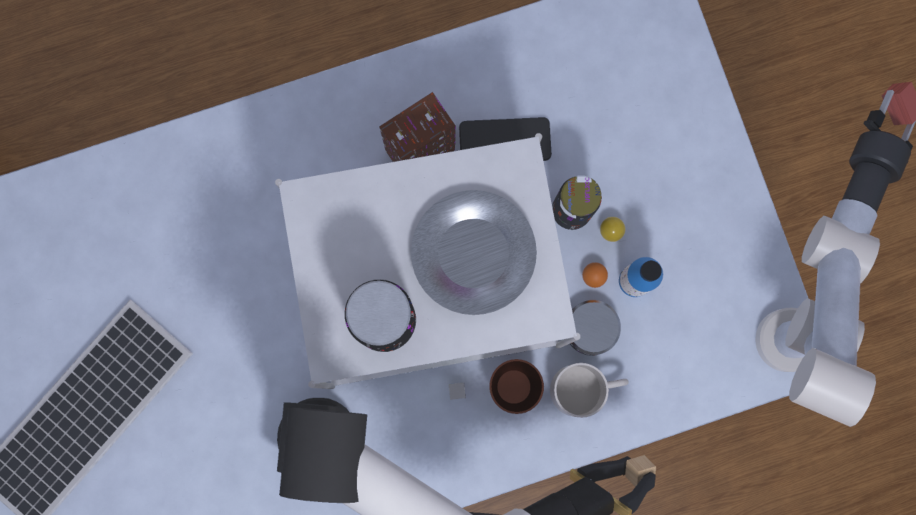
[request] Is the plate located at <474, 252> nearer the camera than the ball located at <612, 229>, or is it the reverse? Use a full sentence.
[reply] In this photo, of the plate located at <474, 252> and the ball located at <612, 229>, the one closer to the camera is the plate.
[request] Is the point at <562, 316> in excess of 3 metres from the lens? Answer yes or no.
[reply] no
[request] For this image, determine the depth of the box located at <419, 131>. Use a full sentence.
[reply] The box located at <419, 131> lies at roughly 1.71 metres from the camera.
[request] Depth-wise, which is further back, the point at <338, 318> or the keyboard located at <87, 411>? Use a full sentence.
[reply] Of the point at <338, 318> and the keyboard located at <87, 411>, the one farther from the camera is the keyboard located at <87, 411>.
[request] distance camera the point at <576, 280>
Use a full sentence.
[reply] As far as I can tell, the point at <576, 280> is 1.86 metres from the camera.
